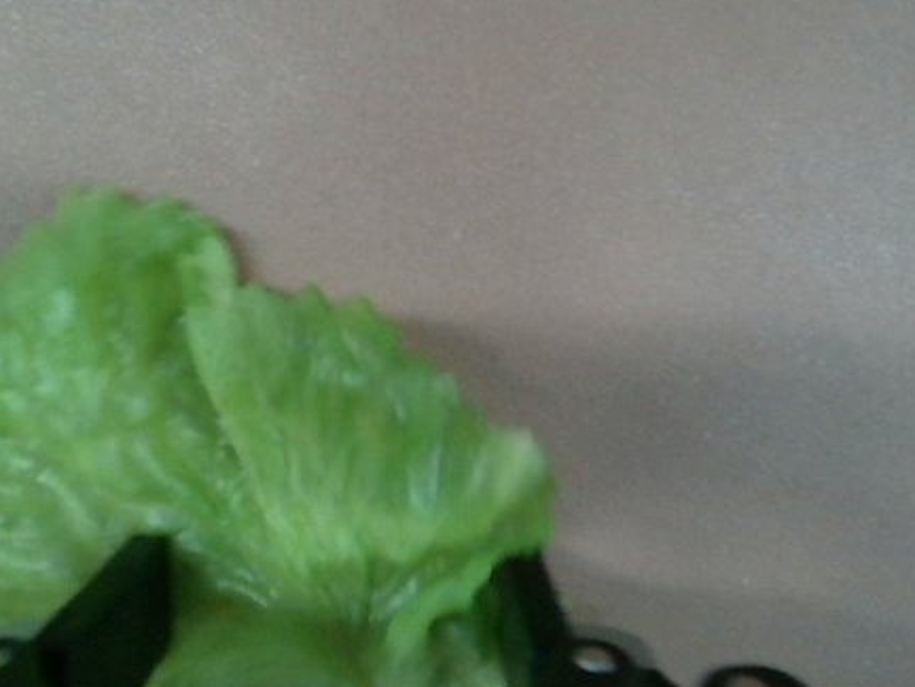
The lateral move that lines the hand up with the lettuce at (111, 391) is 3.7 cm left.
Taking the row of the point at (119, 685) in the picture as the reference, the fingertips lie above it.
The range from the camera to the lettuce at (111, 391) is 14.0 cm.
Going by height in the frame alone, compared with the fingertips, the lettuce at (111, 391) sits higher.
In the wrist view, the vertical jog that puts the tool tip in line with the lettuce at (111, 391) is 4.3 cm up.
